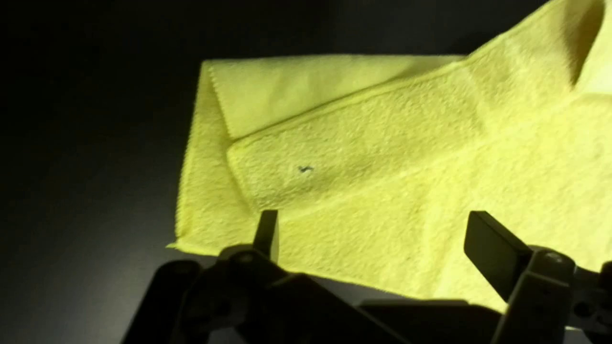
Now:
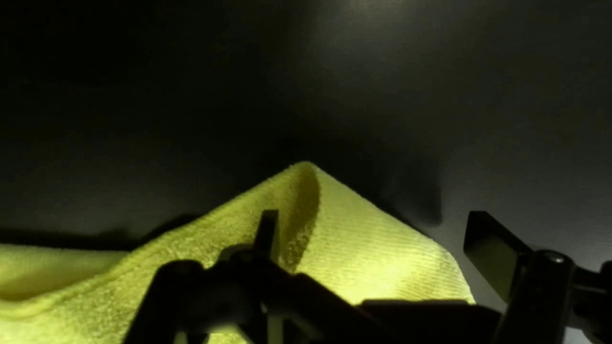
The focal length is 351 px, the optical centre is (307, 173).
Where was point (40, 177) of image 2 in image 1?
[383, 22]
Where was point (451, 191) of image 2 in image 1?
out of view
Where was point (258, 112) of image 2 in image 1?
out of view
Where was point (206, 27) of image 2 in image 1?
out of view
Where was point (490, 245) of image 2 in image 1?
on the gripper
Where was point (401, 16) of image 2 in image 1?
out of view
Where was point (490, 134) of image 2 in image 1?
out of view
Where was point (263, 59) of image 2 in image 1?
out of view
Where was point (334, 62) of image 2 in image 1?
out of view
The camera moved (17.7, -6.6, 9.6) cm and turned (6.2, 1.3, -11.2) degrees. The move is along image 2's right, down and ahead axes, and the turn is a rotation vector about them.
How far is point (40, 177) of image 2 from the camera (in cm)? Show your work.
Same point in image 1: (383, 22)
Lens distortion: small
With the camera's turn undone = (383, 22) rotated by (-6.2, -1.3, 11.2) degrees = (395, 81)
Shift in x = 395 - 40 = 355 px
Pixels from centre = 395 - 307 = 88 px
Depth = (focal length · move right - pixels from centre · move ahead) / shift = (351 · 17.7 - 88 · 9.6) / 355 = (6212.7 - 844.8) / 355 = 5367.9 / 355 = 15.1 cm
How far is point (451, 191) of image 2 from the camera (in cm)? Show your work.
Same point in image 1: out of view, so can't triangulate
Depth ≈ 17.6 cm
